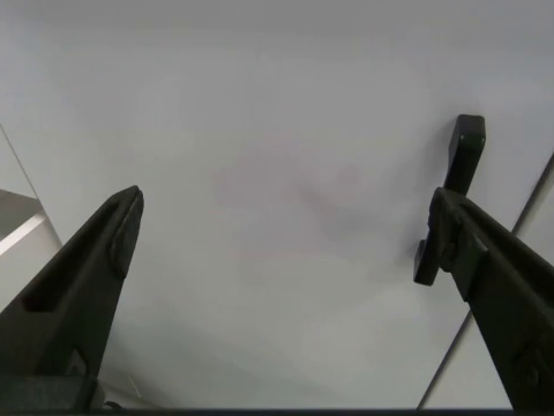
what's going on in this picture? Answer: two dark gripper fingers are in front of a white panel with a black handle on it, like a cabinet door or drawer front.
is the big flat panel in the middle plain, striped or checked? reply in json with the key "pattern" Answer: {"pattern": "plain"}
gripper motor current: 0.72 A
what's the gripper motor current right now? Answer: the gripper motor current is 0.72 A.
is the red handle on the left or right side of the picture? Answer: right side, but it's black, not red
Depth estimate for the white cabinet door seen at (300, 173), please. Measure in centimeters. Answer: 24.2
